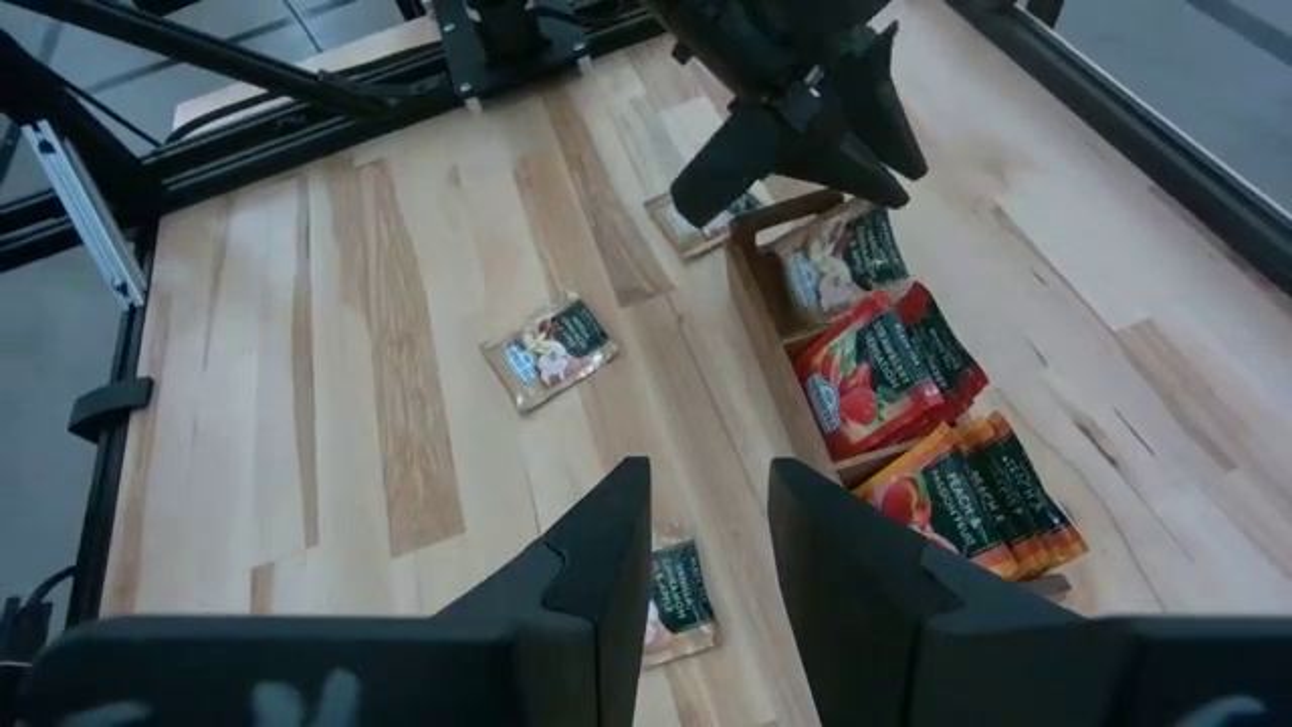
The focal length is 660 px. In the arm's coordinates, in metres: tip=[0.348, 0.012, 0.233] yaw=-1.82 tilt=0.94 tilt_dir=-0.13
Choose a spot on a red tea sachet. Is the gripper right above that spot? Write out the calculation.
Red tea sachet: at (863, 374)
Going straight down, the gripper lands at: (753, 682)
Offset right in the picture: about 0.065 m
Offset up in the picture: about 0.132 m
Picture right, in the arm's axes = (cos(yaw), sin(yaw)) = (cos(-1.82), sin(-1.82)) = (-0.247, -0.969)
Picture up, in the arm's axes = (-sin(yaw), cos(yaw)) = (0.969, -0.247)
Move = offset right * picture right + offset up * picture up = 0.065 * (-0.247, -0.969) + 0.132 * (0.969, -0.247) = (0.112, -0.096) m
New position = tip + move = (0.348, 0.012) + (0.112, -0.096) = (0.460, -0.084) m
Length of the move = sqrt(0.112^2 + (-0.096)^2) = 0.148 m
Lined up (within 0.02 m)? 0.148 >= 0.02, so no
